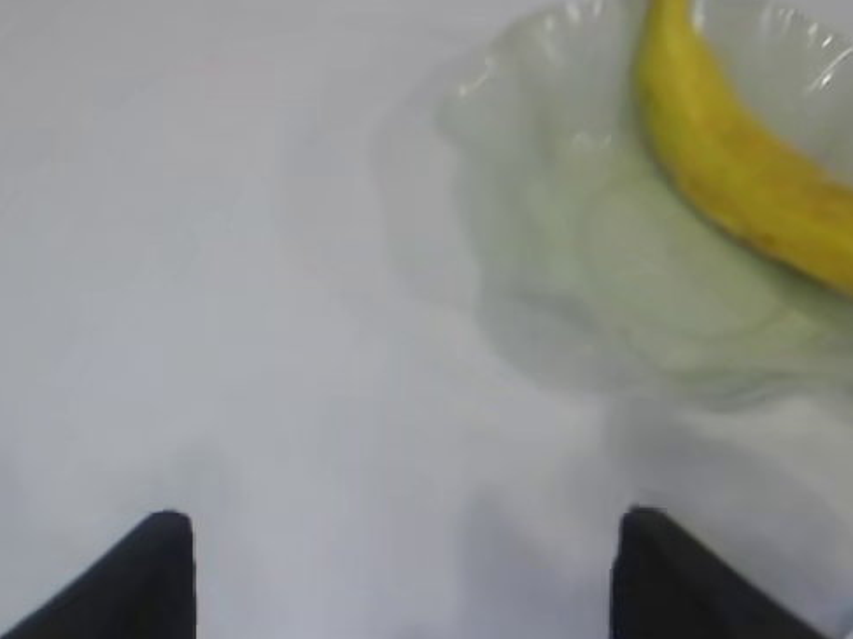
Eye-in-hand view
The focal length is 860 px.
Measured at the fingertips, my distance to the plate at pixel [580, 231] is 272 millimeters.
